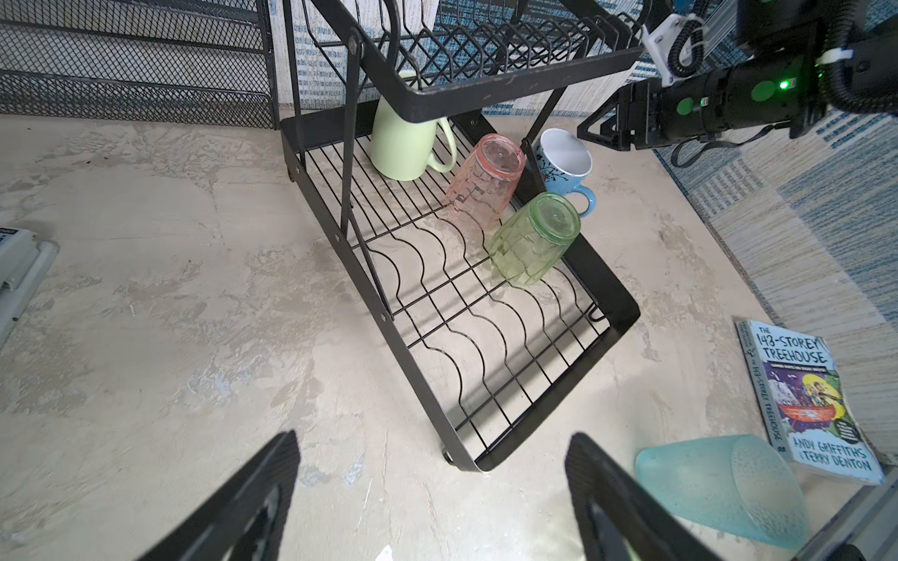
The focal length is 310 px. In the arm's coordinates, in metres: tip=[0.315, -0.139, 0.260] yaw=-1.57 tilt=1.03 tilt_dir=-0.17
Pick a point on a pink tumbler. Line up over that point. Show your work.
Pink tumbler: pixel (481, 190)
Spot straight below the gripper: (365, 466)
Offset right in the image ≈ 0.104 m
Offset up in the image ≈ 0.276 m
Image right, in the arm's axes = (cos(yaw), sin(yaw)) = (cos(-1.57), sin(-1.57)) = (0.001, -1.000)
Image up, in the arm's axes = (-sin(yaw), cos(yaw)) = (1.000, 0.001)
Move = offset right × image right + offset up × image up = 0.104 × (0.001, -1.000) + 0.276 × (1.000, 0.001) = (0.276, -0.104) m
New position = tip + move = (0.315, -0.139) + (0.276, -0.104) = (0.591, -0.243) m
Length of the move = √(0.276² + (-0.104)²) = 0.295 m
Lined up before moving (within 0.02 m)? 0.295 ≥ 0.02, so no
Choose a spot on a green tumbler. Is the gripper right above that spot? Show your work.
Green tumbler: pixel (531, 240)
Spot straight below the gripper: (365, 466)
Offset right in the image ≈ 0.157 m
Offset up in the image ≈ 0.209 m
Image right, in the arm's axes = (cos(yaw), sin(yaw)) = (cos(-1.57), sin(-1.57)) = (0.001, -1.000)
Image up, in the arm's axes = (-sin(yaw), cos(yaw)) = (1.000, 0.001)
Move = offset right × image right + offset up × image up = 0.157 × (0.001, -1.000) + 0.209 × (1.000, 0.001) = (0.209, -0.157) m
New position = tip + move = (0.315, -0.139) + (0.209, -0.157) = (0.524, -0.296) m
Length of the move = √(0.209² + (-0.157)²) = 0.261 m
Lined up (within 0.02 m)? 0.261 ≥ 0.02, so no
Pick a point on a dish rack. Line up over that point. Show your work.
Dish rack: pixel (494, 347)
Spot straight below the gripper: (365, 466)
Offset right in the image ≈ 0.140 m
Offset up in the image ≈ 0.117 m
Image right, in the arm's axes = (cos(yaw), sin(yaw)) = (cos(-1.57), sin(-1.57)) = (0.001, -1.000)
Image up, in the arm's axes = (-sin(yaw), cos(yaw)) = (1.000, 0.001)
Move = offset right × image right + offset up × image up = 0.140 × (0.001, -1.000) + 0.117 × (1.000, 0.001) = (0.117, -0.140) m
New position = tip + move = (0.315, -0.139) + (0.117, -0.140) = (0.432, -0.279) m
Length of the move = √(0.117² + (-0.140)²) = 0.182 m
Lined up before moving (within 0.02 m)? 0.182 ≥ 0.02, so no
